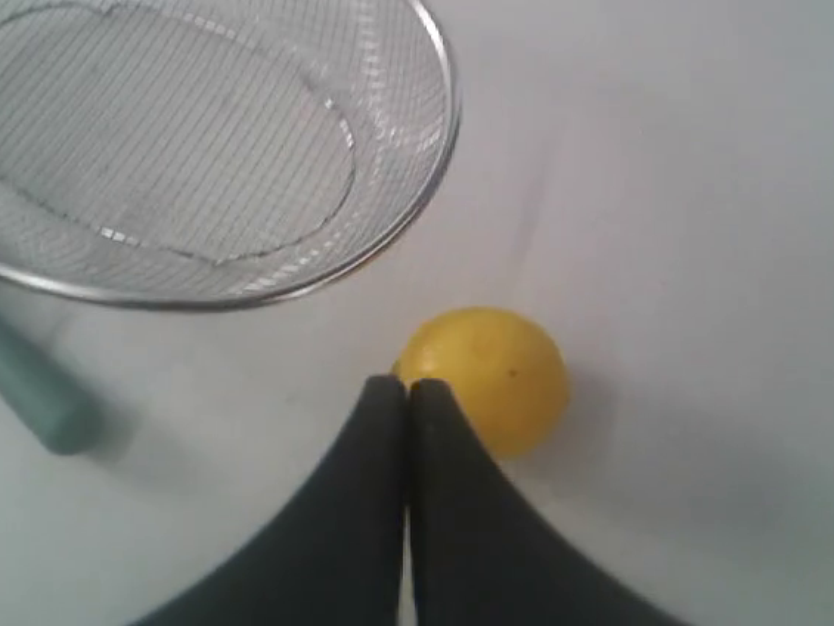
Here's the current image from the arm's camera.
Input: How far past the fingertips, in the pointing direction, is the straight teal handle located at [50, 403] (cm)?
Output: 15.0 cm
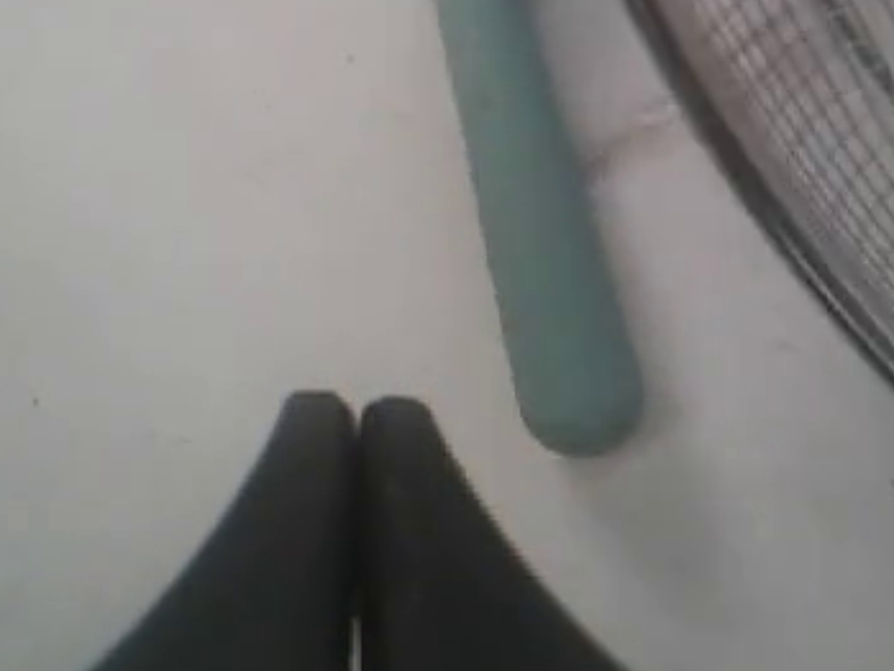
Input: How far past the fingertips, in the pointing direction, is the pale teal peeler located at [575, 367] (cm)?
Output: 10.5 cm
